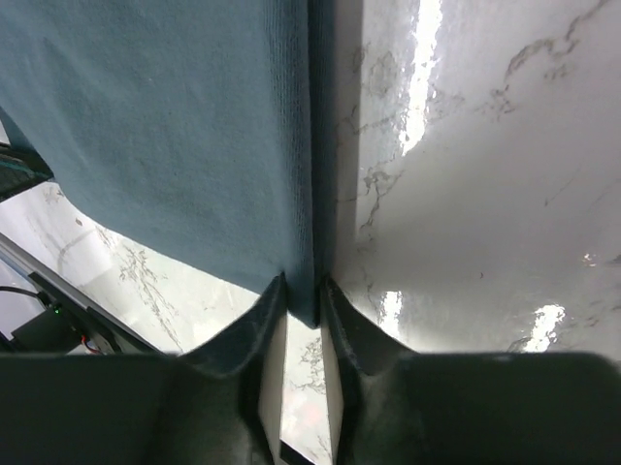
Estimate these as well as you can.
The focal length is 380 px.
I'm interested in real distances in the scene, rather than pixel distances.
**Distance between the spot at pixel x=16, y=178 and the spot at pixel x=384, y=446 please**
0.280 m

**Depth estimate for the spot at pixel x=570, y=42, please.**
0.069 m

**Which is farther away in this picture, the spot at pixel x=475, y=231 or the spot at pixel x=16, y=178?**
The spot at pixel x=16, y=178

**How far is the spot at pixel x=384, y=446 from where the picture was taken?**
0.042 m

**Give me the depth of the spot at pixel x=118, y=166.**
0.165 m

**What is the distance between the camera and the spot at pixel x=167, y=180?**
0.155 m

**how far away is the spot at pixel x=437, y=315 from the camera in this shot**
0.126 m

